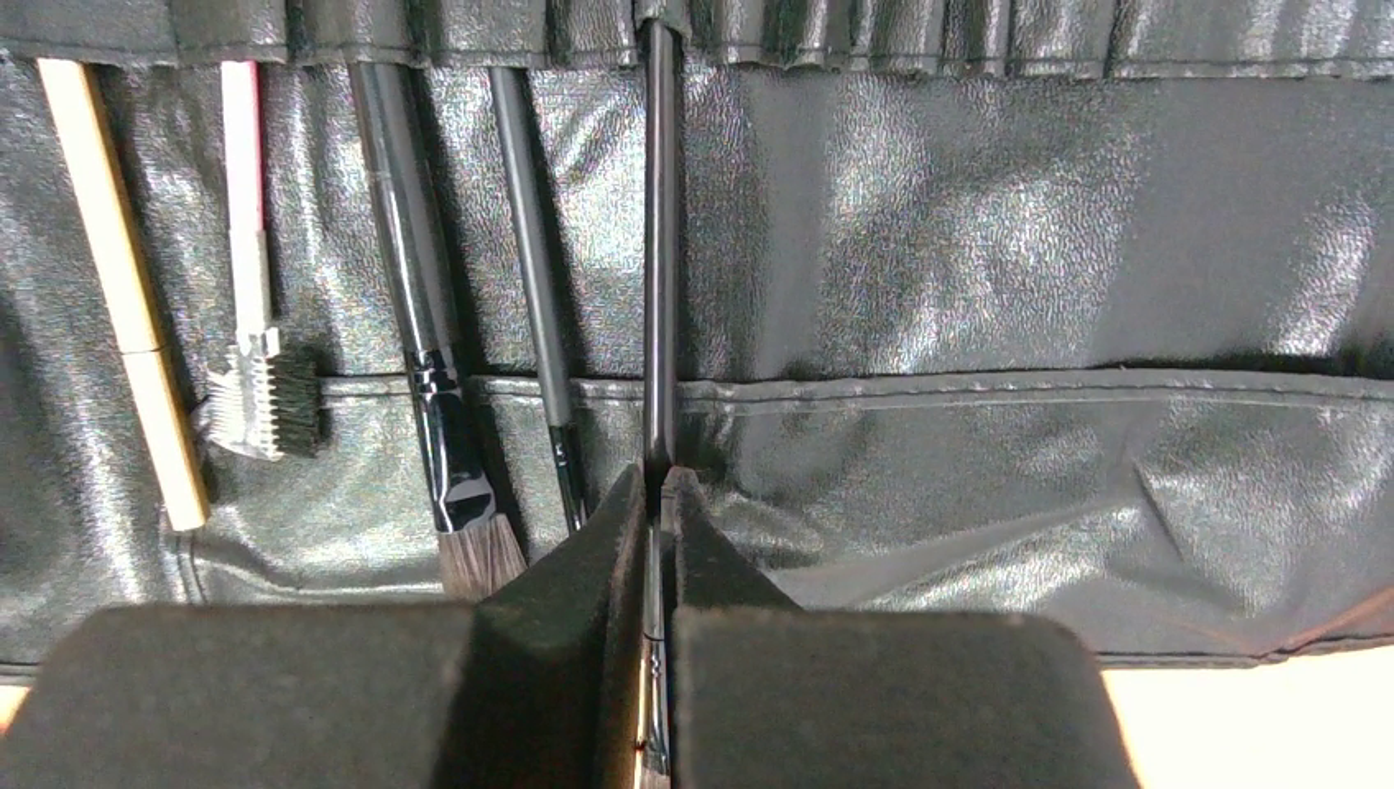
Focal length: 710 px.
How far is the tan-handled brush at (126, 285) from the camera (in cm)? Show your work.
Real span ≈ 9.3 cm
Edge pixels: (62, 62), (196, 526)
Span in the image = √((196 - 62)² + (526 - 62)²) = 483 px
Distance from the camera = focal length × real span / span in the image = 710 × 9.3 / 483 = 13.7 cm
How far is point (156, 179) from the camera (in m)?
0.136
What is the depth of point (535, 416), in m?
0.148
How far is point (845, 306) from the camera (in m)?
0.139
